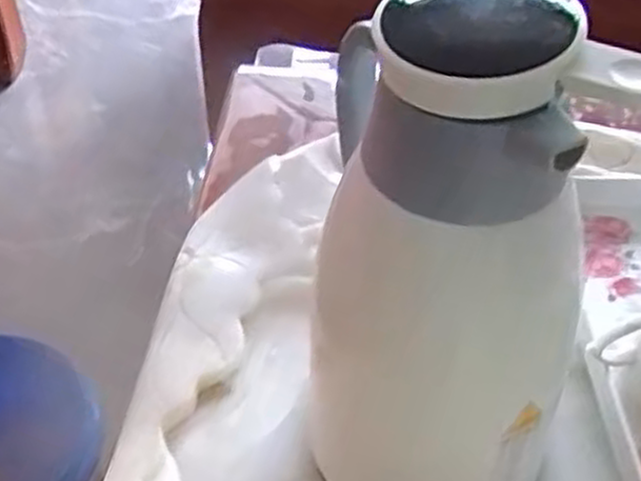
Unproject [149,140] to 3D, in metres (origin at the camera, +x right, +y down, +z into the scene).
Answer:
(-0.339, -0.199, 1.668)

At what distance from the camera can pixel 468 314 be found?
0.454 meters

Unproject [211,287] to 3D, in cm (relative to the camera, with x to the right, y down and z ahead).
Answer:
(-7.8, 3.4, 59.8)

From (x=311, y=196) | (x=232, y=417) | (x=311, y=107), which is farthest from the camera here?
(x=311, y=107)

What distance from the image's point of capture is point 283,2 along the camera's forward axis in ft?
4.673

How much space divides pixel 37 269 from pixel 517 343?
1.221 metres

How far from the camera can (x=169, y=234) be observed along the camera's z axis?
1484 mm

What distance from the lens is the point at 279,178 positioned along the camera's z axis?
0.689 metres

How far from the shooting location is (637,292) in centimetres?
58.8

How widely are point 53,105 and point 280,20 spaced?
626 mm

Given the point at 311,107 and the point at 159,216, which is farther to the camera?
the point at 159,216

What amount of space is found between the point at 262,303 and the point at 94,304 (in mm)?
972

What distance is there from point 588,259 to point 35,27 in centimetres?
169.5

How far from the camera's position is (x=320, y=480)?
0.492m

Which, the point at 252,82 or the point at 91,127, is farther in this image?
the point at 91,127

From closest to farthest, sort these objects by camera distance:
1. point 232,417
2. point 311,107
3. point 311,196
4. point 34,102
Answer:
point 232,417
point 311,196
point 311,107
point 34,102

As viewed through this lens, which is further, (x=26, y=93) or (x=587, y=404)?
(x=26, y=93)

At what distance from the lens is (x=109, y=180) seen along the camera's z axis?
1.606 m

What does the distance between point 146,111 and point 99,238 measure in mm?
341

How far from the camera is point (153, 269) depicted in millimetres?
1455

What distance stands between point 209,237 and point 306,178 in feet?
0.331

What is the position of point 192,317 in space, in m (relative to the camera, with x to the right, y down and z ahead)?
(-0.088, 0.052, 0.575)

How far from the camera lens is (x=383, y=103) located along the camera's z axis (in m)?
0.338
